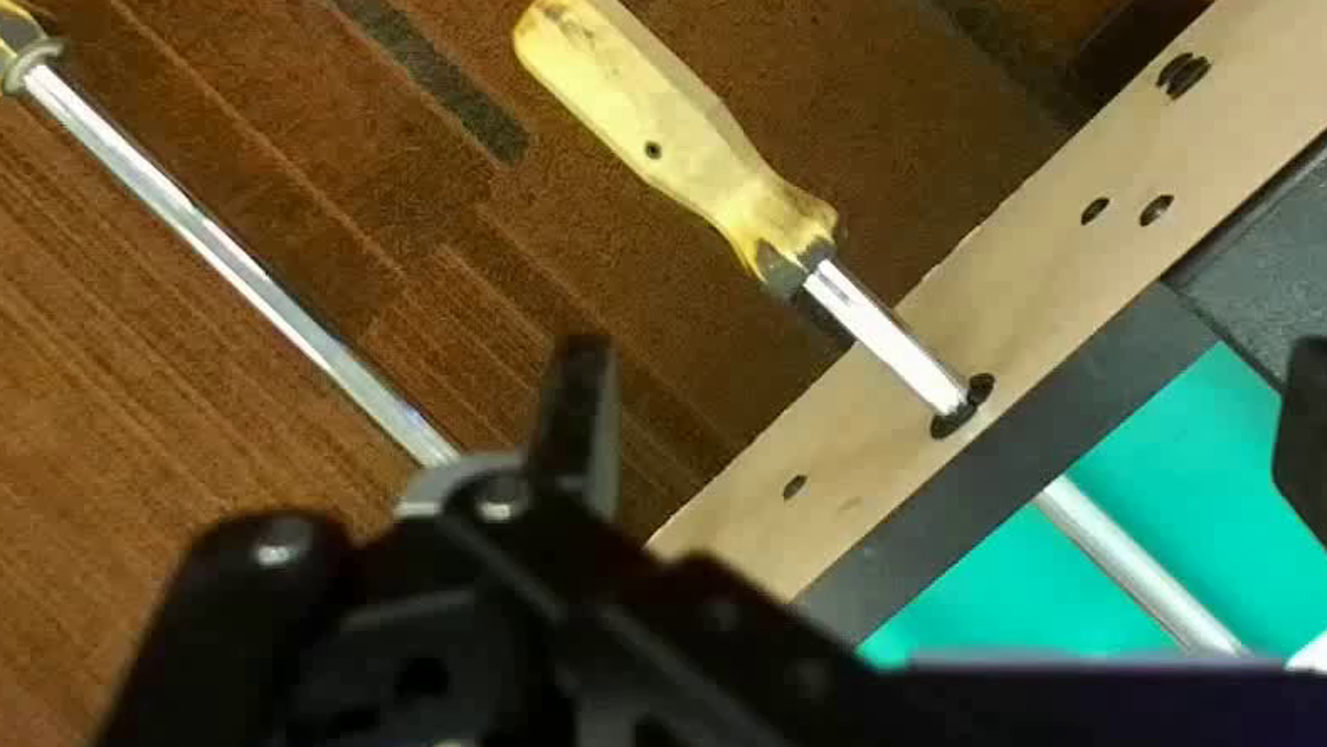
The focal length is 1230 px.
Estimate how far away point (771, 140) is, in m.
1.355
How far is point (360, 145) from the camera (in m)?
1.431
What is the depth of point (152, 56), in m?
1.454
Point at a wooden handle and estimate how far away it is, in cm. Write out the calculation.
Pixel: (594, 52)
Opposite edges: (638, 172), (714, 94)
Size in the image = √((714 - 638)² + (172 - 94)²) = 109 px
True size ≈ 3.6 cm
Depth = focal length · true size / size in the image = 1230 · 3.6 / 109 = 40.6 cm
